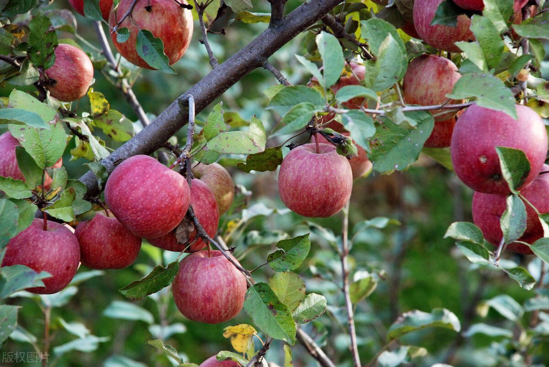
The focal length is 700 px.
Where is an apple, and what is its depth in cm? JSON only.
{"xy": [146, 196], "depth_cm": 59.8}
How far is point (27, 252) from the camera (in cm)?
59.9
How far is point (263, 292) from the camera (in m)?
0.599
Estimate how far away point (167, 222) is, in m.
0.609
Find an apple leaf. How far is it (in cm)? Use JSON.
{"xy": [422, 322], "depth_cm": 84.2}
